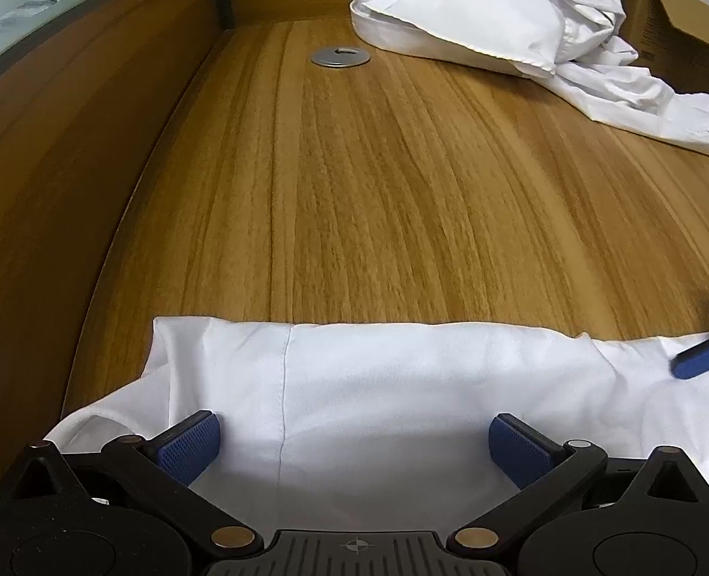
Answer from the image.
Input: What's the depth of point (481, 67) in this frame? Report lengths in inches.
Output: 14.9
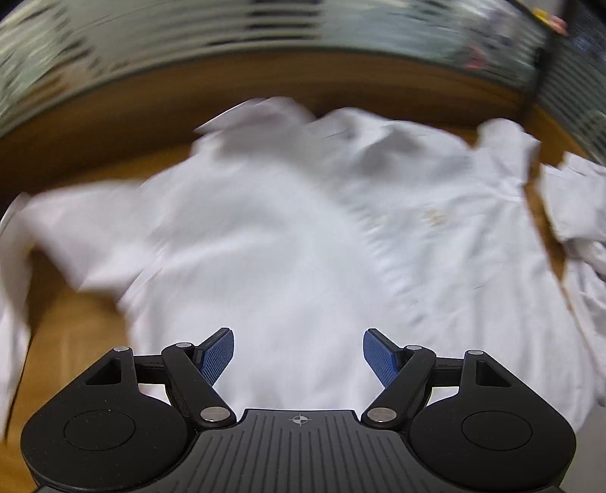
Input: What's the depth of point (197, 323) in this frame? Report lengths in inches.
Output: 9.5
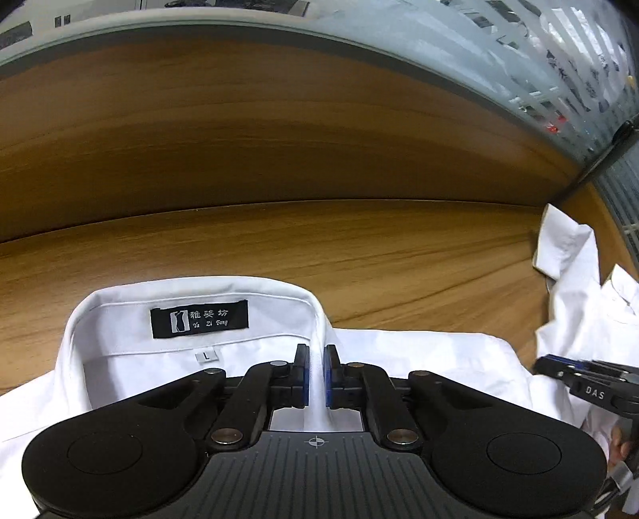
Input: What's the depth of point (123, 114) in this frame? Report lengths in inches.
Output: 4.9
